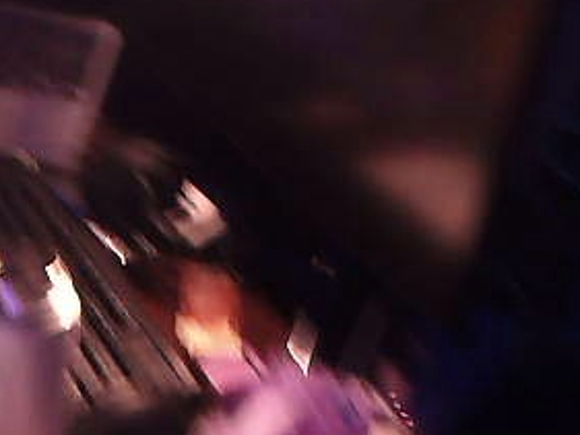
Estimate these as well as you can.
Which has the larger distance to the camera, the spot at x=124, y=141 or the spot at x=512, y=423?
the spot at x=124, y=141
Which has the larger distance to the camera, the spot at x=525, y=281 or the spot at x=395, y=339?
the spot at x=525, y=281
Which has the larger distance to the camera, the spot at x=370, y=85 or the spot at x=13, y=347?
the spot at x=370, y=85
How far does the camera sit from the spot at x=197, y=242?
0.997 meters
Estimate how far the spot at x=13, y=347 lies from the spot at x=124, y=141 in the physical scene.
0.632 meters
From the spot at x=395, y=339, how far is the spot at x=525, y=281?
0.271 meters
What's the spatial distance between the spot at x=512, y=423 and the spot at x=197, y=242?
0.377 meters
